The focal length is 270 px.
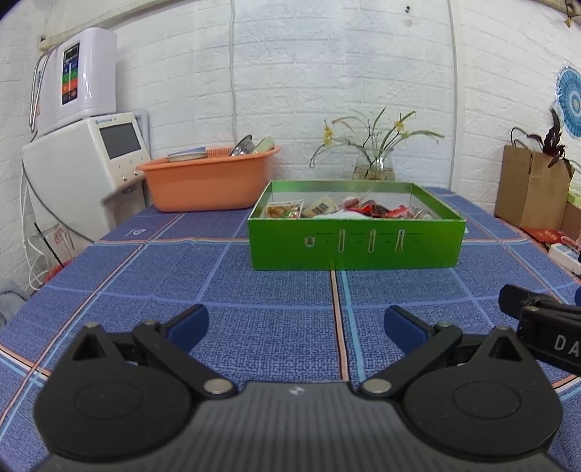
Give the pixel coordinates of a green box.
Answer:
(356,247)

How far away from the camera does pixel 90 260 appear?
367 mm

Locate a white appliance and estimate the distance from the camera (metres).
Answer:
(84, 170), 0.533 metres

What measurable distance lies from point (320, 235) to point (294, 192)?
211 millimetres

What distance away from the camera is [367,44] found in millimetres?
602

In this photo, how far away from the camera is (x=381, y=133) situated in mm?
714

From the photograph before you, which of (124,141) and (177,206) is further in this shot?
(124,141)

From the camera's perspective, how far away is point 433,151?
2.380ft

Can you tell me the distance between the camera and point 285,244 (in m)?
0.325

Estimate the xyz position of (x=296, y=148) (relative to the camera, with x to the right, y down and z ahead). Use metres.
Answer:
(-0.007, -0.267, 0.747)

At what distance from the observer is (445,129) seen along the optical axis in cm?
69.1

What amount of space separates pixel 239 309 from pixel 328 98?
63.9 centimetres

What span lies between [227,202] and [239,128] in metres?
0.299

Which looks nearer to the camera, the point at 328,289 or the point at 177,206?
the point at 328,289

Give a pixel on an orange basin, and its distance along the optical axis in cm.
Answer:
[208, 181], 52.4 cm

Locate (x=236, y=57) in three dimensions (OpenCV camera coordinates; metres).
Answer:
(-0.180, -0.526, 0.632)

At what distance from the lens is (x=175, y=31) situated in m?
0.581

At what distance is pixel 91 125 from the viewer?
489 mm

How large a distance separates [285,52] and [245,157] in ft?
1.301
